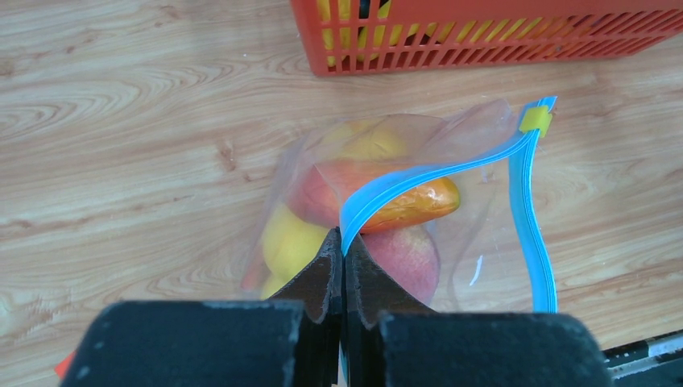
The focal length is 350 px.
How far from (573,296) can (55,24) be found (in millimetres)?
633

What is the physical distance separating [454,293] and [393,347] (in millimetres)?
355

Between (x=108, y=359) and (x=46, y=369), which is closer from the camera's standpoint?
(x=108, y=359)

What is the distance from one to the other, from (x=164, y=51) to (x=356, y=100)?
0.218 meters

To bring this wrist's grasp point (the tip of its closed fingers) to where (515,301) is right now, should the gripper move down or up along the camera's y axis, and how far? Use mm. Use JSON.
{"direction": "down", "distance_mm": 93}

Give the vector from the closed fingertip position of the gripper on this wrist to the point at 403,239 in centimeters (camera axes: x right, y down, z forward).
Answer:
(3.9, 1.1, 8.4)

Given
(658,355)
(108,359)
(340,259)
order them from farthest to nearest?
1. (658,355)
2. (340,259)
3. (108,359)

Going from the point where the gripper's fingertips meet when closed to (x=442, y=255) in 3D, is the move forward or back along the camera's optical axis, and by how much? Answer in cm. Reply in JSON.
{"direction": "forward", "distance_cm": 21.7}

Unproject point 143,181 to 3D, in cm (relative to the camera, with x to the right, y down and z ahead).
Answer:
(-21.2, -1.6, 35.8)

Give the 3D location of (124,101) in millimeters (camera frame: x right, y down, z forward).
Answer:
(-239, -102, 369)

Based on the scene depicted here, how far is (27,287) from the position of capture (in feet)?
1.103

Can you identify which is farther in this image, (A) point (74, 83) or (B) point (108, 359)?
(A) point (74, 83)

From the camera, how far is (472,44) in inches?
12.89

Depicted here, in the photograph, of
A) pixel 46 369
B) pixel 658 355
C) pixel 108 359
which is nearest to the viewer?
pixel 108 359

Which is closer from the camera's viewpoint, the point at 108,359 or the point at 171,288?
the point at 108,359

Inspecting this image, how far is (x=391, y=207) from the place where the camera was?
212 millimetres

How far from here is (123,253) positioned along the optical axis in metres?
0.347

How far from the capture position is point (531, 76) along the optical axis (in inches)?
15.87

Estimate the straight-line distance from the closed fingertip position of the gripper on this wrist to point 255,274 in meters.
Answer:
0.228

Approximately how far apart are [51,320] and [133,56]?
28.1 cm

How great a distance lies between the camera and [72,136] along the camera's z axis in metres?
0.360

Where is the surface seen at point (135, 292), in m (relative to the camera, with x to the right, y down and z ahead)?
(-0.211, 0.095, 0.342)

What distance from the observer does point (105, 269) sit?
1.126ft

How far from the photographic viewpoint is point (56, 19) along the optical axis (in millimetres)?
377

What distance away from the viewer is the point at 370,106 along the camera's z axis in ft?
1.264

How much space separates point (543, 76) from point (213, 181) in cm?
39.2

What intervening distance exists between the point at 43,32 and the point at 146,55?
0.113m
